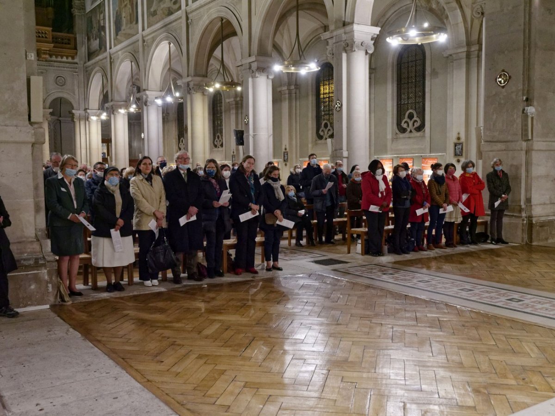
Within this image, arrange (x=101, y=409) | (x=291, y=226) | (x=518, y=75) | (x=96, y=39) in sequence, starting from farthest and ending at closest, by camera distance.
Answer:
(x=96, y=39) > (x=518, y=75) > (x=291, y=226) > (x=101, y=409)

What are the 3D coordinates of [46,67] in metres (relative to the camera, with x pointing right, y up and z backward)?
(-11.65, 7.08, -27.47)

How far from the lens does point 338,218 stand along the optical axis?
36.7ft

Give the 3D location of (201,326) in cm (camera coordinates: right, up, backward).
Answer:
(-69, -108, -496)

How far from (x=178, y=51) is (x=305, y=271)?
1403 cm

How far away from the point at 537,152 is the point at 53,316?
27.2 ft

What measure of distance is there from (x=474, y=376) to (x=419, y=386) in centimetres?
44

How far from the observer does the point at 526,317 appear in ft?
16.9

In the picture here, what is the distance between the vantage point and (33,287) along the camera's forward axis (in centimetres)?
552

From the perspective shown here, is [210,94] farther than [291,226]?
Yes

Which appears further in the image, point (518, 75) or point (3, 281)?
point (518, 75)

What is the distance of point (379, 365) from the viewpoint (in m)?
3.94

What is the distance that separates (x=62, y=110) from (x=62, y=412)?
29.4 m

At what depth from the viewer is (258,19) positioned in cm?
1545

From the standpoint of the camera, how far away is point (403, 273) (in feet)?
24.0

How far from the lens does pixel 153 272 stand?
6582 mm

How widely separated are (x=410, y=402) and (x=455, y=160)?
1373cm

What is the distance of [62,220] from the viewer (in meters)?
5.89

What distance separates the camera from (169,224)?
679cm

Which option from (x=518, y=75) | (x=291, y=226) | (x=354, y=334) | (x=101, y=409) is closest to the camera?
(x=101, y=409)

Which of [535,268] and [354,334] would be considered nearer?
[354,334]

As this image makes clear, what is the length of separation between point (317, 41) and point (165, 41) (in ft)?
19.2

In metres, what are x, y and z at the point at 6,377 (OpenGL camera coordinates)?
(-1.84, -1.16, -3.71)
